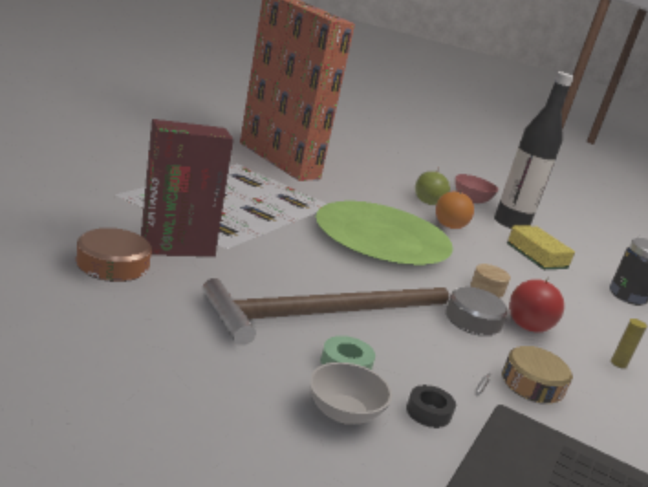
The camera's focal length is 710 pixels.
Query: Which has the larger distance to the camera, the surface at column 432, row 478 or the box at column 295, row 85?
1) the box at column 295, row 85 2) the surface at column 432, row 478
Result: 1
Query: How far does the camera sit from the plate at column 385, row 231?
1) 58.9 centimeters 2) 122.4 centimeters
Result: 2
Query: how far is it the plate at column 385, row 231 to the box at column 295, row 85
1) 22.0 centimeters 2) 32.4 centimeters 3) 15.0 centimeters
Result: 2
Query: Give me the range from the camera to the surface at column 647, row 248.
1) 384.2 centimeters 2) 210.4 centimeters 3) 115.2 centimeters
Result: 3
